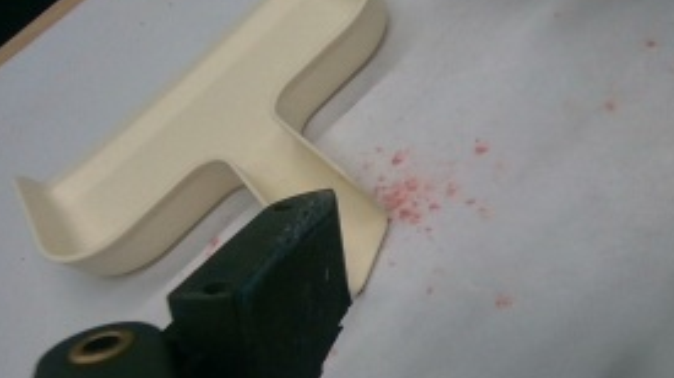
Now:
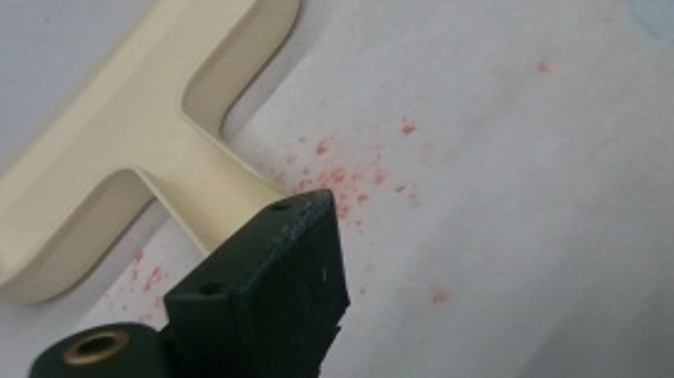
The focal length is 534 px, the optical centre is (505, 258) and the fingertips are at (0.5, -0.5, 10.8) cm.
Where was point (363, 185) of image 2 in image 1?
[435, 196]
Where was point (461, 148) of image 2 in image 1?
[530, 171]
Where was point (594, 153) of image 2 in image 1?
[654, 186]
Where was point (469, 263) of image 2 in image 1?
[532, 274]
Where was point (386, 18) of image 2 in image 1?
[464, 49]
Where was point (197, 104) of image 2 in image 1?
[287, 108]
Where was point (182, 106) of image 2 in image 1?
[275, 108]
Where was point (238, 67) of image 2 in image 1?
[327, 79]
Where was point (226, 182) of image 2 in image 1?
[306, 181]
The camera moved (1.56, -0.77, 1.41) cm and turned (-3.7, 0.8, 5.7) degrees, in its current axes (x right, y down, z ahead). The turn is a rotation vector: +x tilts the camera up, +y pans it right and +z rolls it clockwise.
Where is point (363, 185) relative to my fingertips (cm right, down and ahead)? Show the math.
Match in image 1: (435, 196)
Lens distortion: small
With the camera's turn undone = (435, 196) rotated by (3.7, -0.8, -5.7) degrees = (419, 168)
Disparity in x = 419 - 363 = 56 px
Pixels from centre = 419 - 505 = -86 px
Depth = (focal length · move right - pixels from centre · move ahead) / disparity = (534 · 1.56 - (-86) · 1.41) / 56 = (833.04 - (-121.26)) / 56 = 954.3 / 56 = 17.0 cm
Right of the camera = (x - centre x) · depth / focal length = (363 - 505) · 17.0 / 534 = -4.5 cm
Down from the camera = (y - centre y) · depth / focal length = (185 - 258) · 17.0 / 534 = -2.3 cm
Offset = (right, down, depth) - fingertips = (-4.5, -2.3, 17.0) - (0.5, -0.5, 10.8) = (-5.0, -1.8, 6.2) cm
Would the fingertips close on that exact spot? no
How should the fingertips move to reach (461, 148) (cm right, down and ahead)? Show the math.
Match in image 1: (530, 171)
Lens distortion: small
With the camera's turn undone = (530, 171) rotated by (3.7, -0.8, -5.7) degrees = (512, 134)
Disparity in x = 512 - 461 = 51 px
Pixels from centre = 512 - 505 = 7 px
Depth = (focal length · move right - pixels from centre · move ahead) / disparity = (534 · 1.56 - 7 · 1.41) / 51 = (833.04 - 9.87) / 51 = 823.17 / 51 = 16.1 cm
Right of the camera = (x - centre x) · depth / focal length = (461 - 505) · 16.1 / 534 = -1.3 cm
Down from the camera = (y - centre y) · depth / focal length = (148 - 258) · 16.1 / 534 = -3.3 cm
Offset = (right, down, depth) - fingertips = (-1.3, -3.3, 16.1) - (0.5, -0.5, 10.8) = (-1.8, -2.8, 5.3) cm
Would the fingertips close on that exact spot? no
